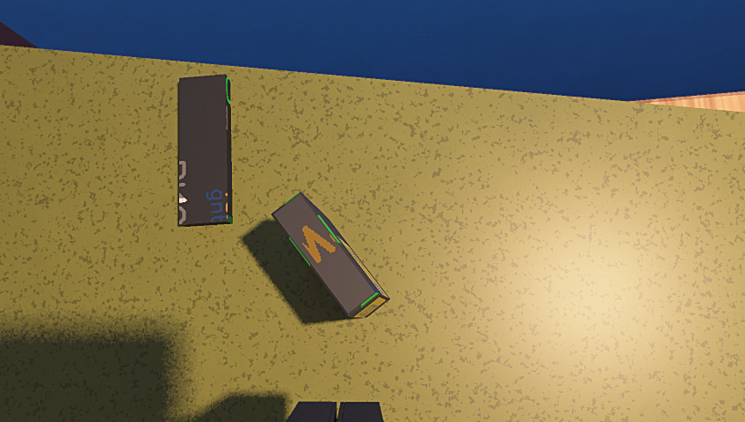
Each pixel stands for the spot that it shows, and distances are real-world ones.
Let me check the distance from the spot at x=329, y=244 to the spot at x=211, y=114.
approximately 10.7cm
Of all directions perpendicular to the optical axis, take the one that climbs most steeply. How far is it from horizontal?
approximately 11 deg
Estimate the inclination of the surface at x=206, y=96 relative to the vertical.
approximately 90 deg
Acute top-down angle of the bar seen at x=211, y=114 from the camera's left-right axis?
approximately 87 deg
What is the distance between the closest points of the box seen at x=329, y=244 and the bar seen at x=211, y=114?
approximately 3.4cm
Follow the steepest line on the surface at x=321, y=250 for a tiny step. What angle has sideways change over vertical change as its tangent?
approximately 90 deg
